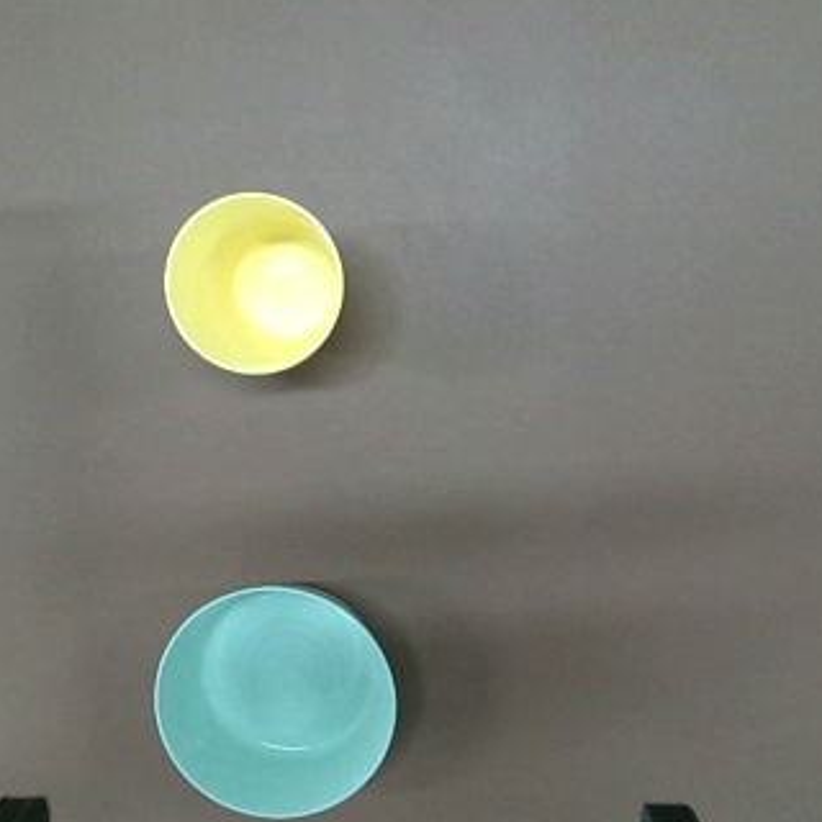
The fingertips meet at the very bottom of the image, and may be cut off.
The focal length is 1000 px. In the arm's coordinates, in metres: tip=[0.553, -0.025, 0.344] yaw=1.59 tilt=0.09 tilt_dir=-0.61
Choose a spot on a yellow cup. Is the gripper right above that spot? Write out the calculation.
Yellow cup: at (255, 265)
Where the gripper would land: (431, 451)
Offset right in the picture ≈ -0.086 m
Offset up in the picture ≈ 0.096 m
Picture right, in the arm's axes = (cos(yaw), sin(yaw)) = (cos(1.59), sin(1.59)) = (-0.019, 1.000)
Picture up, in the arm's axes = (-sin(yaw), cos(yaw)) = (-1.000, -0.019)
Move = offset right * picture right + offset up * picture up = -0.086 * (-0.019, 1.000) + 0.096 * (-1.000, -0.019) = (-0.094, -0.088) m
Target = tip + move = (0.553, -0.025) + (-0.094, -0.088) = (0.459, -0.113) m
Distance to move = sqrt((-0.094)^2 + (-0.088)^2) = 0.129 m
Lined up (within 0.02 m)? 0.129 >= 0.02, so no
